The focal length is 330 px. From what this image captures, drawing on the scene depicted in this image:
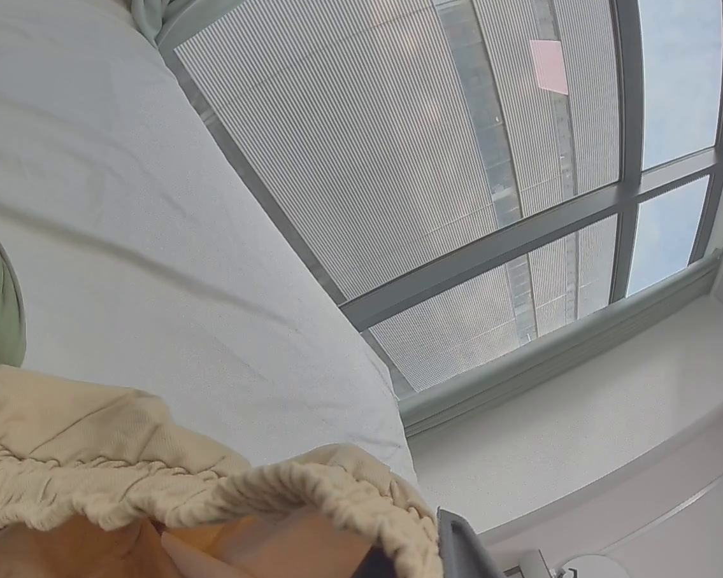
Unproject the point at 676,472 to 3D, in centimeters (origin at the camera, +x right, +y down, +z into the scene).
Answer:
(242.8, 136.3, 156.9)

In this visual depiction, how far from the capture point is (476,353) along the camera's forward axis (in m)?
1.888

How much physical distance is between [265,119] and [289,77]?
6.38 inches

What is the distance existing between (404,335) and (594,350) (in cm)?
139.5

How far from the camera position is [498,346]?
1.887 meters

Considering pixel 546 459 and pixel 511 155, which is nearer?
pixel 511 155

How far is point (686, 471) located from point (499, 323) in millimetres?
2099

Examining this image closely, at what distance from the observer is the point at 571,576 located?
149.5 cm

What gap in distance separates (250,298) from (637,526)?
293.2 centimetres

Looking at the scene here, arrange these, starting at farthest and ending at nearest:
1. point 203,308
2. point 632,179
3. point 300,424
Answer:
point 632,179
point 300,424
point 203,308

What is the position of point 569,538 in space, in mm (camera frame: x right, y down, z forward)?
(1512, 1840, 1696)

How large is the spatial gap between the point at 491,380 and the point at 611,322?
2.953 feet

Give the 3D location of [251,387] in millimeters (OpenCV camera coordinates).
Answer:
(-209, 176, 591)

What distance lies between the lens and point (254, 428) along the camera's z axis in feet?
1.762

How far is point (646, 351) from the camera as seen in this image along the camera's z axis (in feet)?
5.828

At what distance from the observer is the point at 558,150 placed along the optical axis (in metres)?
1.304

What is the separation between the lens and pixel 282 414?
2.090 ft

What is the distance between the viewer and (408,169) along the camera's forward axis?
130.0 centimetres

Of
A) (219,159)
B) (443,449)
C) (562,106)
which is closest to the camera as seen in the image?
(219,159)

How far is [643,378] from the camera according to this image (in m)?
1.669

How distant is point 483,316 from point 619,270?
0.997m

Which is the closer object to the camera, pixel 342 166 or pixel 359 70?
pixel 359 70

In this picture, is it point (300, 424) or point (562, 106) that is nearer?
point (300, 424)
